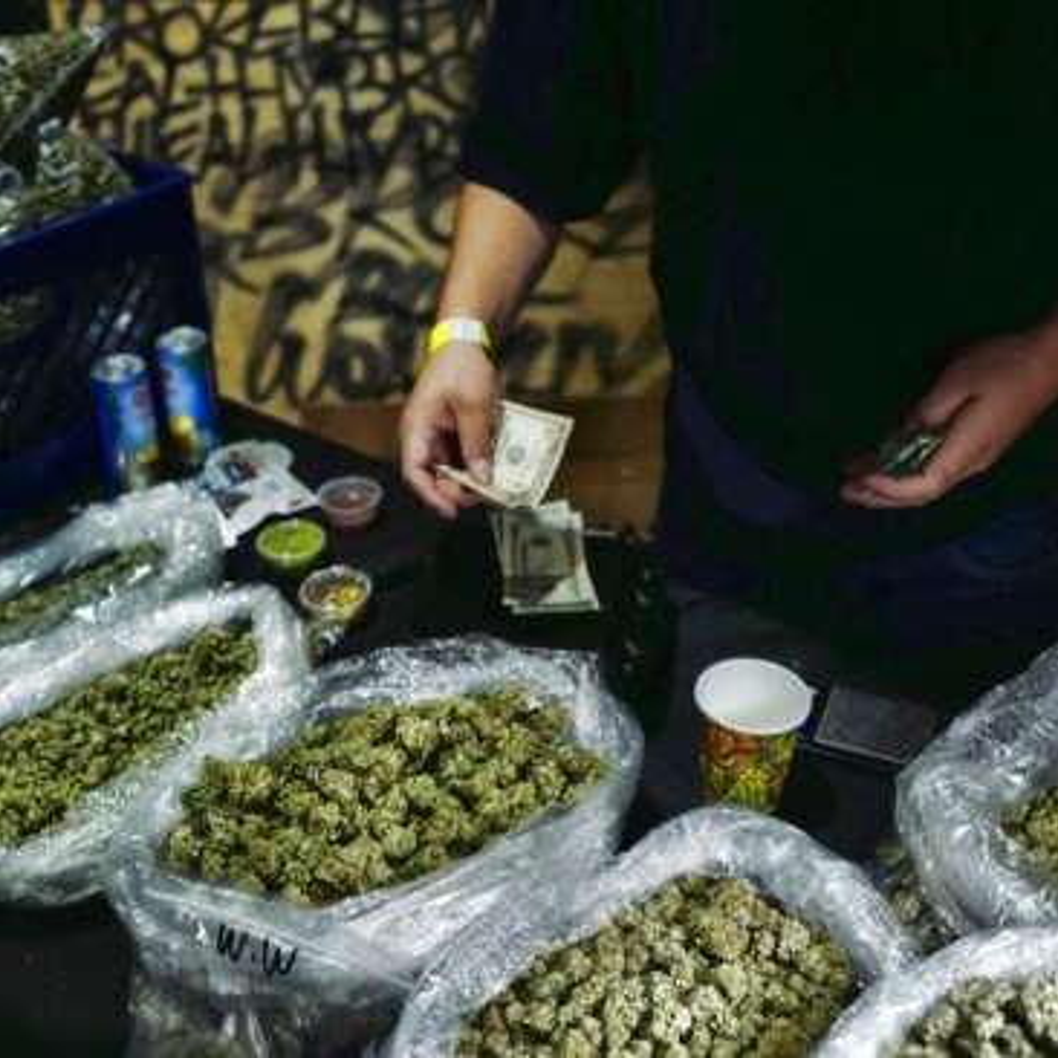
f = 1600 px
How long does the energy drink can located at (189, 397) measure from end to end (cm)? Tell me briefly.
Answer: At full length, the energy drink can located at (189, 397) measures close to 14.6 centimetres.
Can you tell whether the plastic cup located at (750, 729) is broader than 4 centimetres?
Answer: yep
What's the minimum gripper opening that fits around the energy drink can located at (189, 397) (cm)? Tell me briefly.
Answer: The estimated width of the energy drink can located at (189, 397) is 5.0 centimetres.
